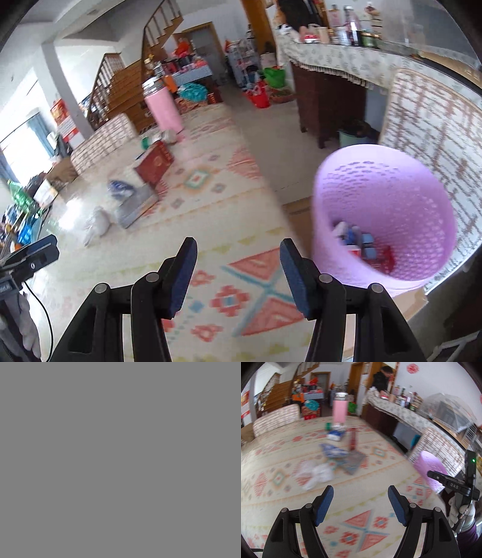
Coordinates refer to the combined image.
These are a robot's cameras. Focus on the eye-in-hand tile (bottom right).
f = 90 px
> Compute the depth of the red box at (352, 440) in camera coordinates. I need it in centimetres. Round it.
approx. 29 cm
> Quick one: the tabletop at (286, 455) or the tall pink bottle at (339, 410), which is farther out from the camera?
the tall pink bottle
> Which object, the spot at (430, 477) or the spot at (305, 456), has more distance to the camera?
the spot at (305, 456)
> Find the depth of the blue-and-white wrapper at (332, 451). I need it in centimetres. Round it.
approx. 26 cm
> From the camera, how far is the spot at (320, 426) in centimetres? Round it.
approx. 45 cm
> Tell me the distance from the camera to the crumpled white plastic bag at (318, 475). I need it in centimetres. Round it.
approx. 21 cm
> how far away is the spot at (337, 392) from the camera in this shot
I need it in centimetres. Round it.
approx. 287 cm
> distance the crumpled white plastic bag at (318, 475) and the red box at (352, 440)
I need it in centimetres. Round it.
approx. 15 cm
